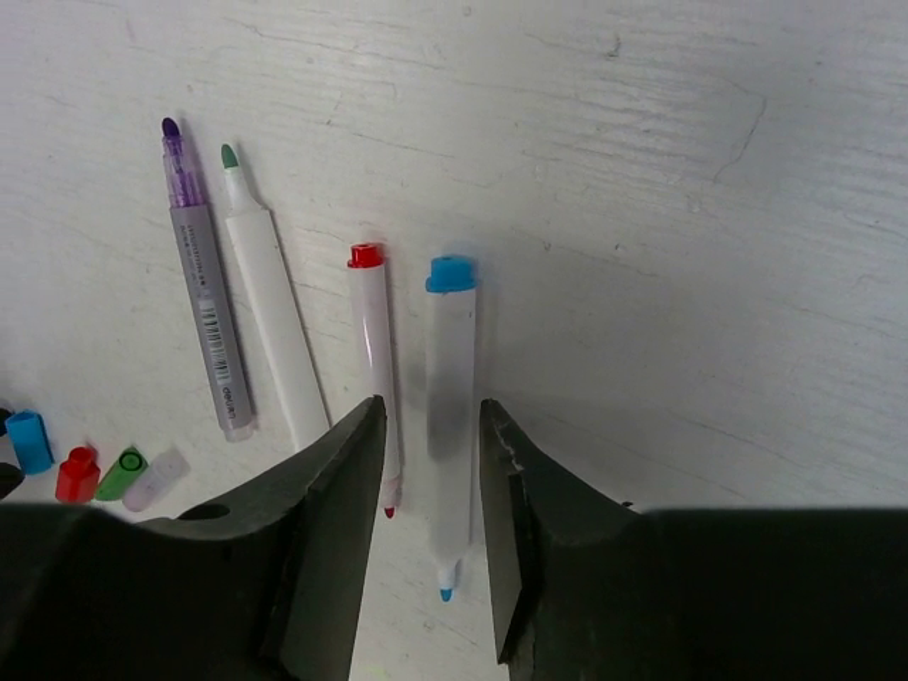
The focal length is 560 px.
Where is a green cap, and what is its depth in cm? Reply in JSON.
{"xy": [131, 464], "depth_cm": 23.9}
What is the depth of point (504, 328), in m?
0.146
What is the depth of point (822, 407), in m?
0.120
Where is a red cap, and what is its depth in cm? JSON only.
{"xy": [366, 254], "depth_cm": 14.8}
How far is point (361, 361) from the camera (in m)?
0.164
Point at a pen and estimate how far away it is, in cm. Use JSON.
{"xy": [190, 219], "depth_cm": 16.9}
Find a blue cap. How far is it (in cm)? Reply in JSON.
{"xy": [26, 433], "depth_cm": 26.5}
